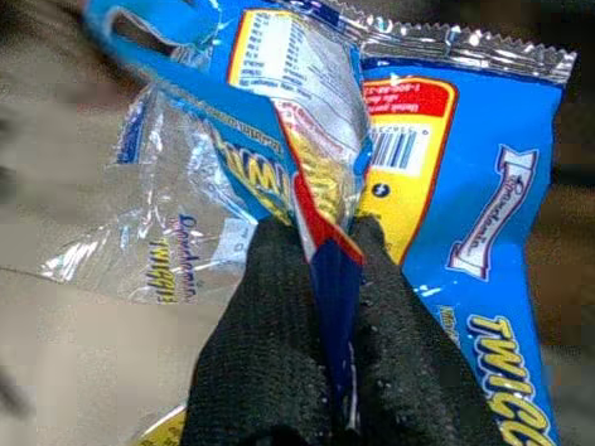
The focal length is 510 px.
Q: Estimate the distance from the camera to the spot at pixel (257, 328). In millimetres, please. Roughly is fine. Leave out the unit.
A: 65
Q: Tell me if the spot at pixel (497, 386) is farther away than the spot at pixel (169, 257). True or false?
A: false
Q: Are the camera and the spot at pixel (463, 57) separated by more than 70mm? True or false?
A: true
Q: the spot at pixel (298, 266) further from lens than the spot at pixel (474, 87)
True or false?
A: false
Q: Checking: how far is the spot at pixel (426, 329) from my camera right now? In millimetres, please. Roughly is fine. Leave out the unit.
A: 68
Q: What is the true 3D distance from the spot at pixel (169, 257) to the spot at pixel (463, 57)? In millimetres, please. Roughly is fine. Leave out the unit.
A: 90
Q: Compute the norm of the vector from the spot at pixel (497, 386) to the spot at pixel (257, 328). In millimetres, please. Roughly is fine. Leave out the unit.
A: 64
